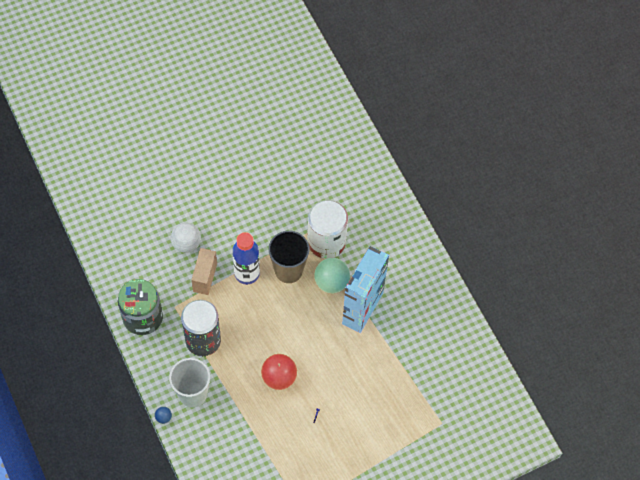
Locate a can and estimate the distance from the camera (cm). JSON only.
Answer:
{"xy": [201, 328], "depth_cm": 244.0}

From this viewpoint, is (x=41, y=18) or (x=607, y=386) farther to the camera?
(x=607, y=386)

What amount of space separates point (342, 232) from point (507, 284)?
1052mm

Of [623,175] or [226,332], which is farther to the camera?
[623,175]

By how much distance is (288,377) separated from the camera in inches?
97.61

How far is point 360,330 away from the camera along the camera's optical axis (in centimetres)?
256.1

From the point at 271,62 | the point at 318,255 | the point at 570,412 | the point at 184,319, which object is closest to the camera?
the point at 184,319

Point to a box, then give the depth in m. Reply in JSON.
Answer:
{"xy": [365, 289], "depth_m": 2.427}

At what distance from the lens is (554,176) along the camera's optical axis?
11.948ft

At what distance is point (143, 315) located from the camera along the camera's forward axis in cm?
248.3

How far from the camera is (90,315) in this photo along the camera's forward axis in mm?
3443

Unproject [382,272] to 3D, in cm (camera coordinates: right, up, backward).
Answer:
(11.2, -5.8, -247.6)

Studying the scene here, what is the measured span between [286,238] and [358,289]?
0.21 metres

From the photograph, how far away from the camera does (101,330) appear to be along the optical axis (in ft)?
11.24

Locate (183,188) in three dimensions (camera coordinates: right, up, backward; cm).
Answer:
(-26.7, 10.1, -269.7)

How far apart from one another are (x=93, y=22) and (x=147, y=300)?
27.23 inches

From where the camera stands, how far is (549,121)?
3714mm

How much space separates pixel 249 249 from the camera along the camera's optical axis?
8.201 feet

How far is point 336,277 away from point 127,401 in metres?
0.99
